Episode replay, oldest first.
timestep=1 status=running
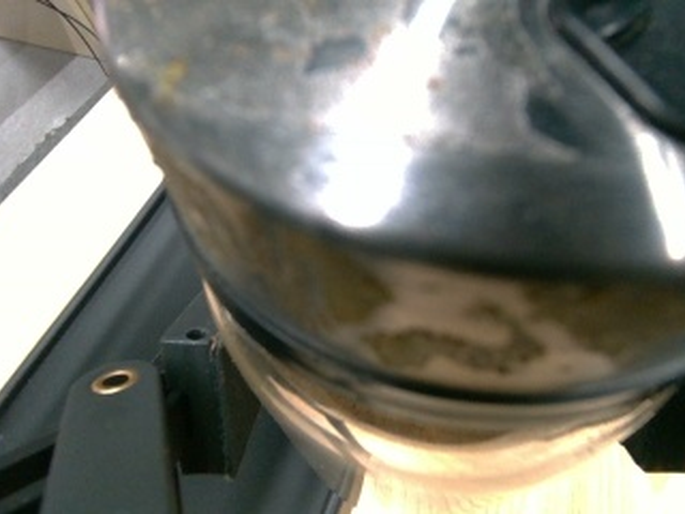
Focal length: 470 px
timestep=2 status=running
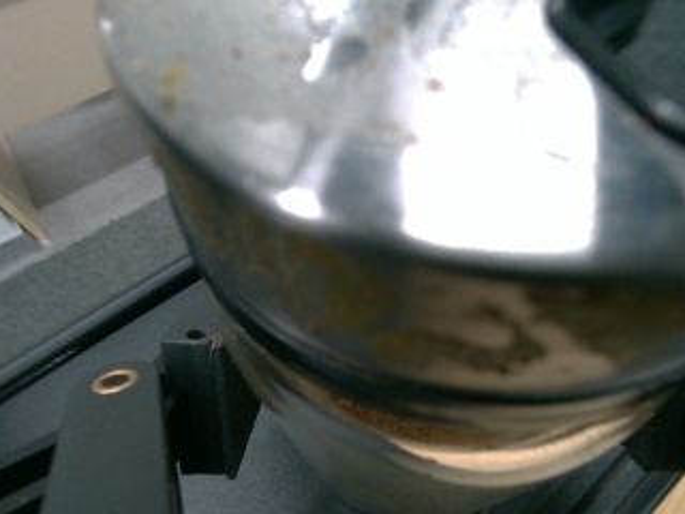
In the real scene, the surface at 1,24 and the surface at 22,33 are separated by 46 mm, point to point.
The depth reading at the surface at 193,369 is 76 mm.
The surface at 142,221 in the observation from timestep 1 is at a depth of 327 mm.
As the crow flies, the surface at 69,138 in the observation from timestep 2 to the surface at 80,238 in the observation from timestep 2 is 502 mm.
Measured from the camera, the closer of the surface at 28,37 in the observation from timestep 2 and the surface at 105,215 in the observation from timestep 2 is the surface at 28,37 in the observation from timestep 2.
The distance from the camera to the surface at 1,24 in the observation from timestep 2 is 1222 mm.
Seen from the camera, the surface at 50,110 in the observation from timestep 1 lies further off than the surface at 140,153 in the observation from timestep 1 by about 1228 mm.
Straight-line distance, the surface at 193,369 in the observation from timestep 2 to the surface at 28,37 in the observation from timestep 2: 1563 mm.
